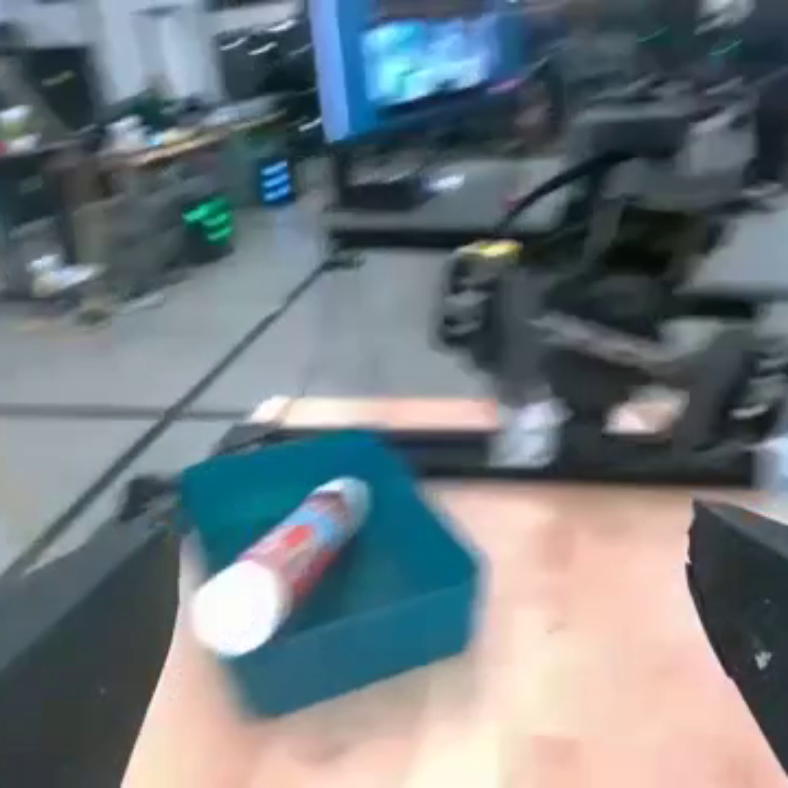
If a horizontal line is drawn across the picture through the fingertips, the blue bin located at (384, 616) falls below it.
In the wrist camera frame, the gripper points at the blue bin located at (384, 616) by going down.
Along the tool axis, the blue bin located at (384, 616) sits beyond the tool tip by 0.279 metres.
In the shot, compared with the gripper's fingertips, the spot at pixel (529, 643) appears lower.
